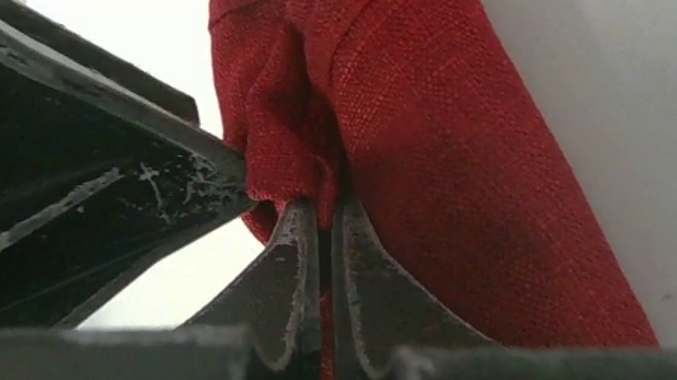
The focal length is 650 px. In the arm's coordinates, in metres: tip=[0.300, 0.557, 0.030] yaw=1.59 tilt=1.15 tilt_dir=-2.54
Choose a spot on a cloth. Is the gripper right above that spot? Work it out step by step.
Cloth: pixel (367, 79)
Where the gripper would land: (327, 206)
Offset right in the picture ≈ 0.027 m
Offset up in the picture ≈ 0.027 m
Picture right, in the arm's axes = (cos(yaw), sin(yaw)) = (cos(1.59), sin(1.59)) = (-0.019, 1.000)
Picture up, in the arm's axes = (-sin(yaw), cos(yaw)) = (-1.000, -0.019)
Move = offset right * picture right + offset up * picture up = 0.027 * (-0.019, 1.000) + 0.027 * (-1.000, -0.019) = (-0.028, 0.026) m
Goal = tip + move = (0.300, 0.557) + (-0.028, 0.026) = (0.272, 0.583) m
Distance to move = sqrt((-0.028)^2 + 0.026^2) = 0.038 m
Lined up (within 0.02 m)? 0.038 >= 0.02, so no
